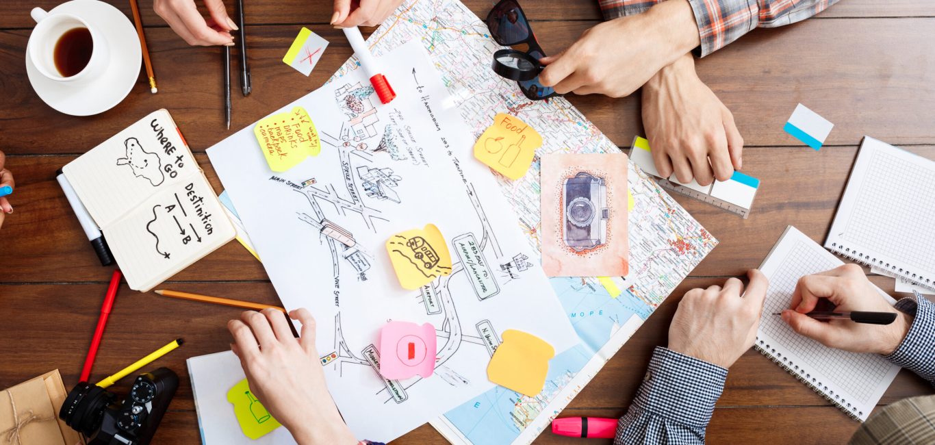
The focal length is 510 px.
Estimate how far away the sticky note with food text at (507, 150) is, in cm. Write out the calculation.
Edge pixels: (480, 135), (530, 166)
Physical size parallel to the image plane ≈ 10.4 cm
Size in the image = sqrt((530 - 480)^2 + (166 - 135)^2) = 59 px
Depth = focal length * physical size / size in the image = 510 * 10.4 / 59 = 89.9 cm
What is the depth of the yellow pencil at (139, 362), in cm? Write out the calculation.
Edge pixels: (99, 387), (183, 340)
Physical size parallel to the image plane ≈ 16.8 cm
Size in the image = sqrt((183 - 99)^2 + (387 - 340)^2) = 96 px
Depth = focal length * physical size / size in the image = 510 * 16.8 / 96 = 89.2 cm
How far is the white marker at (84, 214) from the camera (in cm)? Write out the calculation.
Edge pixels: (60, 170), (110, 265)
Physical size parallel to the image plane ≈ 18.7 cm
Size in the image = sqrt((110 - 60)^2 + (265 - 170)^2) = 107 px
Depth = focal length * physical size / size in the image = 510 * 18.7 / 107 = 89.1 cm
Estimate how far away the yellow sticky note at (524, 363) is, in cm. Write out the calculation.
Edge pixels: (492, 354), (547, 375)
Physical size parallel to the image plane ≈ 10.0 cm
Size in the image = sqrt((547 - 492)^2 + (375 - 354)^2) = 59 px
Depth = focal length * physical size / size in the image = 510 * 10.0 / 59 = 86.4 cm
